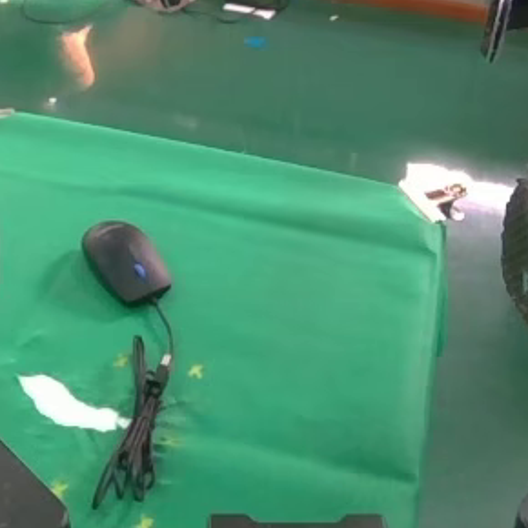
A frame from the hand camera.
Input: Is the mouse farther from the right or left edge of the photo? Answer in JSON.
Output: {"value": "right"}
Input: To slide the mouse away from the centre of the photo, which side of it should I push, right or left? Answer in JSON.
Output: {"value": "right"}
